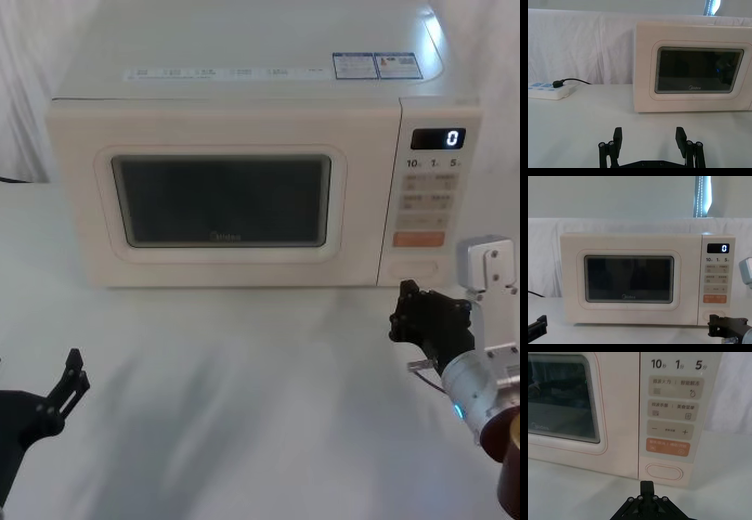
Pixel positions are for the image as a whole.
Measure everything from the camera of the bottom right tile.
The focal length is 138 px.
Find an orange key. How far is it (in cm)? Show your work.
Pixel: (668, 447)
Endpoints: (646, 443), (689, 450)
Size in pixels = √((689 − 646)² + (450 − 443)²) = 44 px
True size ≈ 5.8 cm
Distance from the camera = focal length × true size ÷ size in pixels = 138 × 5.8 ÷ 44 = 18.2 cm
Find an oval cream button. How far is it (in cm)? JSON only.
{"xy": [664, 472], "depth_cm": 21.3}
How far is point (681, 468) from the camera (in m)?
0.20
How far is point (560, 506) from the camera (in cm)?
20.3
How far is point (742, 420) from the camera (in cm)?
46.0
